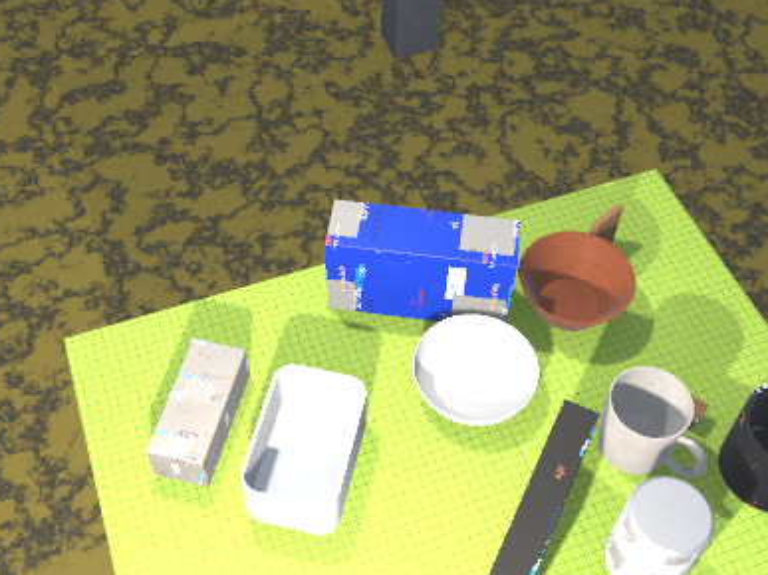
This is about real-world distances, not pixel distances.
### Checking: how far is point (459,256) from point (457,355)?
12.0 cm

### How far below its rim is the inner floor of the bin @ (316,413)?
6.0 cm

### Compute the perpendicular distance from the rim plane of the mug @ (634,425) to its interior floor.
8.1 cm

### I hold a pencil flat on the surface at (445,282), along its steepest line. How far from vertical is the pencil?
0°

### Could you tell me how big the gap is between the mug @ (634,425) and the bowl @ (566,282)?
7.4 cm

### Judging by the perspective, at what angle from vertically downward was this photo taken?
35°

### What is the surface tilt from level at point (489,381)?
0°

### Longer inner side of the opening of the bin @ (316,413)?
13.6 cm

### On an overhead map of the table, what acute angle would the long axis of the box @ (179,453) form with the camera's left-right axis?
77°

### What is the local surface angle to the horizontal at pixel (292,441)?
0°

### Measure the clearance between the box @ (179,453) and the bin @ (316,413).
3.9 cm

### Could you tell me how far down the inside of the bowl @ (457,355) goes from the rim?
2.9 cm

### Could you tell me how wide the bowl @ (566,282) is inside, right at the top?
11.8 cm

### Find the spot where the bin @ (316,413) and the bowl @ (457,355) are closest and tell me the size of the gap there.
5.6 cm

